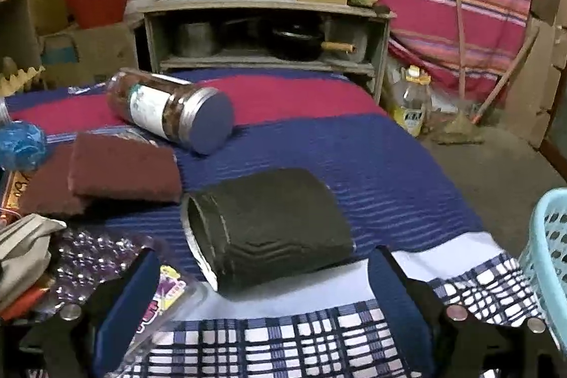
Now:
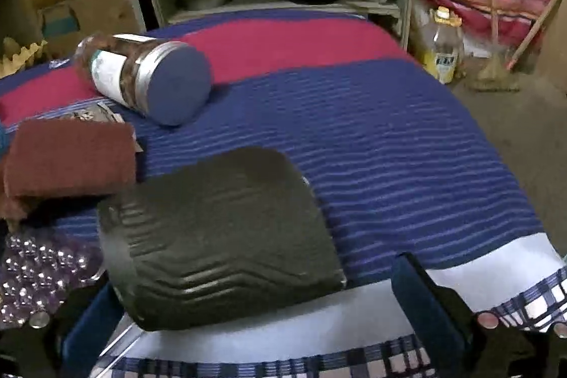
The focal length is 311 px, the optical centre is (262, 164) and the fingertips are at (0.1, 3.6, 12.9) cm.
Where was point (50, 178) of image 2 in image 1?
[113, 181]
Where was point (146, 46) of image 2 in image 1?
[187, 87]
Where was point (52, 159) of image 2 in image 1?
[112, 167]
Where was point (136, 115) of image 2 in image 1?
[169, 143]
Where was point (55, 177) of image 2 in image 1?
[117, 181]
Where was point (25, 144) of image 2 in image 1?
[85, 152]
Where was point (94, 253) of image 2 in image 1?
[156, 243]
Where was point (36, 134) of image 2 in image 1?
[93, 144]
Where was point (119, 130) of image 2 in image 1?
[164, 152]
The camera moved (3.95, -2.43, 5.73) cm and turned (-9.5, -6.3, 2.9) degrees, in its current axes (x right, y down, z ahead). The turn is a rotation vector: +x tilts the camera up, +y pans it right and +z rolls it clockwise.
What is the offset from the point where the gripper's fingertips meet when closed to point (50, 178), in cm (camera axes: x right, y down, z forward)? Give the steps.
In image 1: (113, 181)
Lens distortion: too large to triangulate
Depth ≈ 14.9 cm
Right of the camera ≈ -12.2 cm
Down from the camera ≈ 0.8 cm
Offset = (right, down, depth) - fingertips = (-12.2, 0.8, 14.9) - (0.1, 3.6, 12.9) = (-12.3, -2.8, 2.0) cm
Would the fingertips close on that exact spot? no
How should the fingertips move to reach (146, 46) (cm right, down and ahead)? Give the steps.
In image 1: (187, 87)
Lens distortion: too large to triangulate
Depth ≈ 19.3 cm
Right of the camera ≈ -7.9 cm
Down from the camera ≈ -8.1 cm
Offset = (right, down, depth) - fingertips = (-7.9, -8.1, 19.3) - (0.1, 3.6, 12.9) = (-8.0, -11.7, 6.4) cm
Would the fingertips close on that exact spot? no
